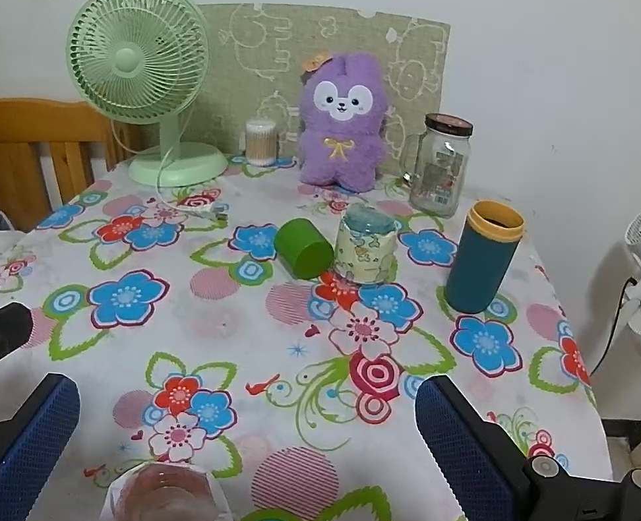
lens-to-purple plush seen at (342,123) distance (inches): 23.1
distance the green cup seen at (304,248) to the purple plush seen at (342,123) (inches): 10.6
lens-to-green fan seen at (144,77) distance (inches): 18.4
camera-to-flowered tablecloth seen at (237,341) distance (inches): 13.8
